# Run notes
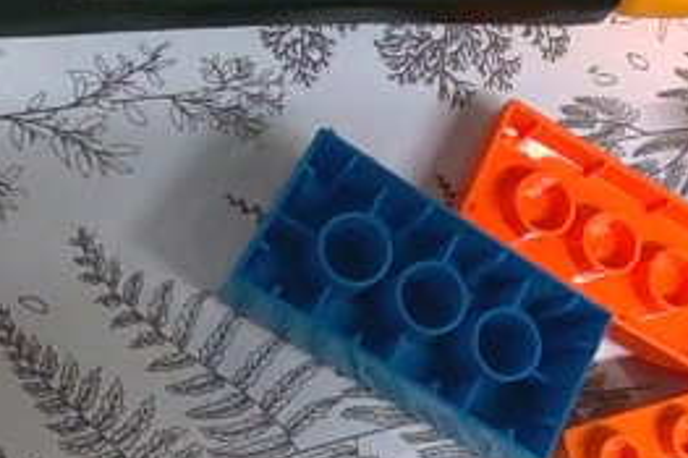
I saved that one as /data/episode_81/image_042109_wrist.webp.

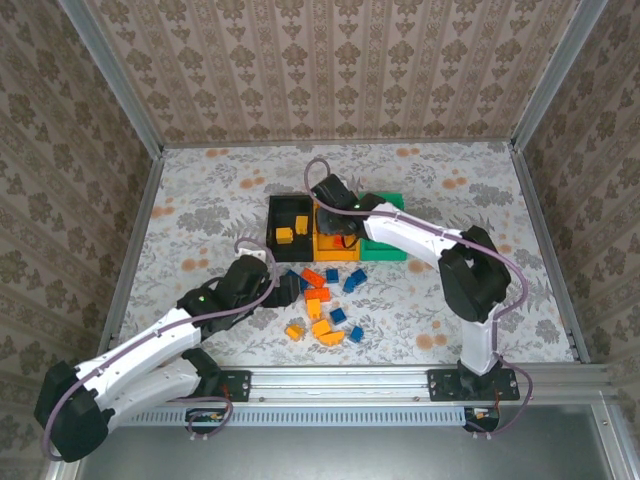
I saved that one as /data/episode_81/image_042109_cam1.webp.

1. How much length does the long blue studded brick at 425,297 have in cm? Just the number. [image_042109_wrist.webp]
6.4
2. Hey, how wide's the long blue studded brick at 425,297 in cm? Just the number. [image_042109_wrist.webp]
3.5
